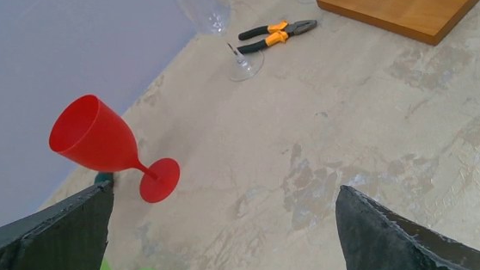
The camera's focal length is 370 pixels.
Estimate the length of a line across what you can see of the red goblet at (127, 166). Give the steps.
True span ~ 18.2 cm
Opposite edges: (62, 113), (165, 197)
Span in pixels = sqrt((165 - 62)**2 + (197 - 113)**2) = 133 px
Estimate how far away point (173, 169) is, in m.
0.559
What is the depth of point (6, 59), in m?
0.560
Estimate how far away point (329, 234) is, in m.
0.398
